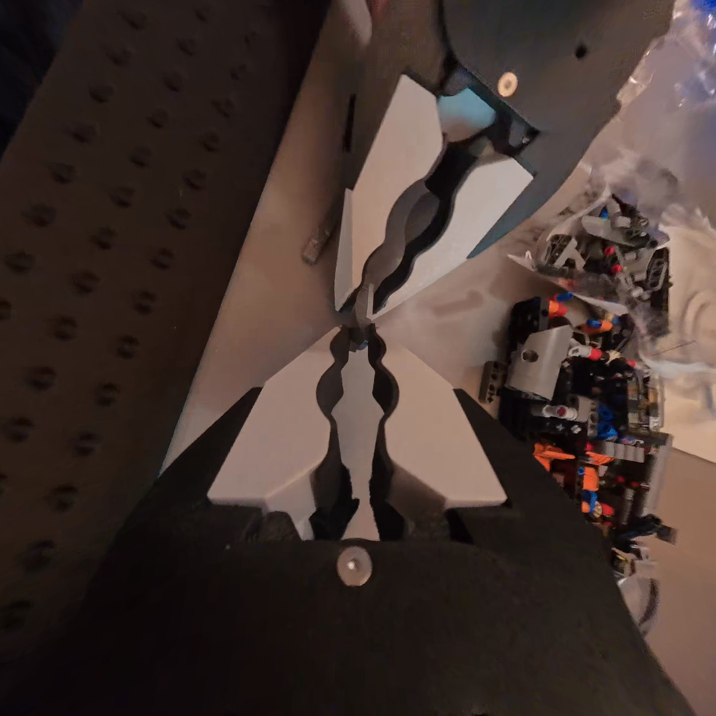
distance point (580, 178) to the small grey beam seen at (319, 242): 0.237 metres
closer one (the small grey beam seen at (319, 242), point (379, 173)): point (379, 173)
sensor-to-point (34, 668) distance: 0.116 metres
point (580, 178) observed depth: 0.253 metres
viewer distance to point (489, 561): 0.050 metres
